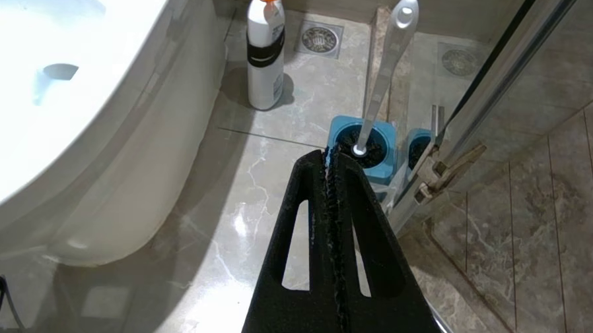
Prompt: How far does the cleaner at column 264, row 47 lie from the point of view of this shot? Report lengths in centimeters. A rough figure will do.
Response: Somewhere near 71 cm.

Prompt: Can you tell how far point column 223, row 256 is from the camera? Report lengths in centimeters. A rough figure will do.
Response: That's 71 cm.

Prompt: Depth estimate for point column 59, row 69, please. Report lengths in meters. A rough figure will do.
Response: 0.60 m, roughly.

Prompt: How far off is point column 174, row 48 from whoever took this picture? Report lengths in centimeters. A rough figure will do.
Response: About 49 cm from the camera.

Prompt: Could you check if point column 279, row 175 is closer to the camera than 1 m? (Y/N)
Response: Y

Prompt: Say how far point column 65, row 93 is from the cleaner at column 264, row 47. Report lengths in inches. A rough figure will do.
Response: Roughly 15 in.

